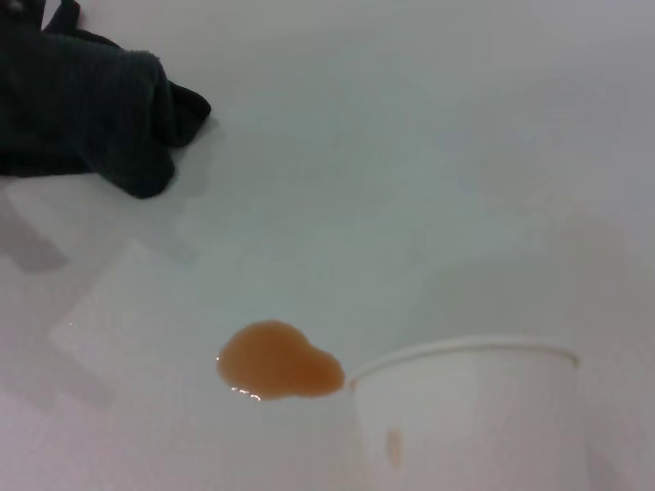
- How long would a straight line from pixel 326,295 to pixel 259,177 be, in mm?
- Looks like 69 mm.
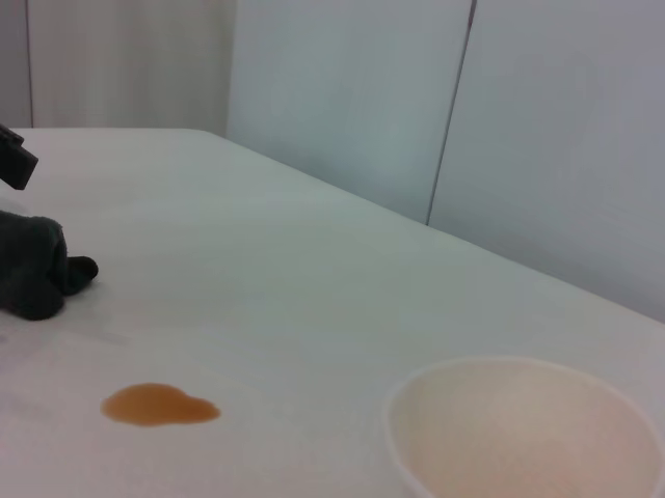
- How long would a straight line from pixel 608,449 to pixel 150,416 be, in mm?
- Looks like 207 mm.
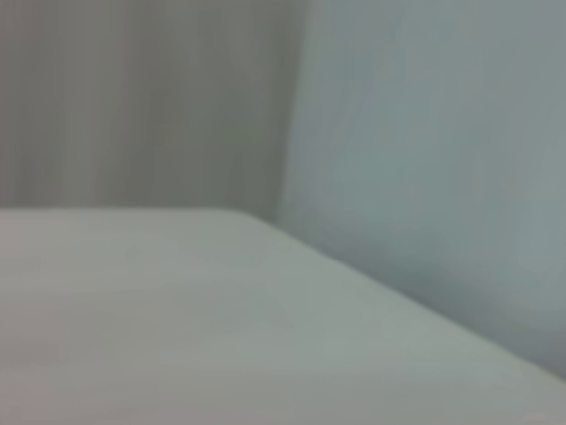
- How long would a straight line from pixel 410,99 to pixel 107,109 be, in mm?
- Looks like 669 mm.
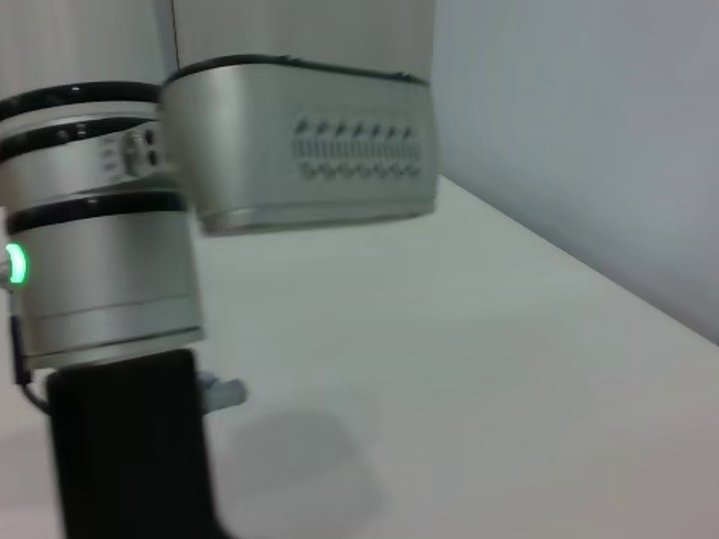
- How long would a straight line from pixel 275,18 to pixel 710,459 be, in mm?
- Looks like 1001 mm.
